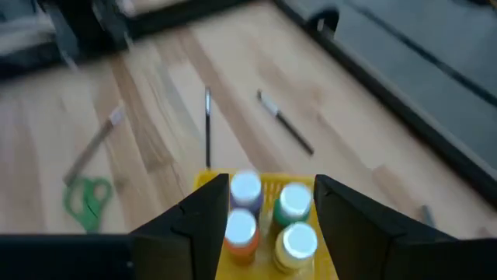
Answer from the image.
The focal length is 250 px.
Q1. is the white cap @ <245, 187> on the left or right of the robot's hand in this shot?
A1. left

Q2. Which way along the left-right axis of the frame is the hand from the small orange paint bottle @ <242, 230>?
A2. right

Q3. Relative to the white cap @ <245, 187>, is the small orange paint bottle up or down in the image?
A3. down

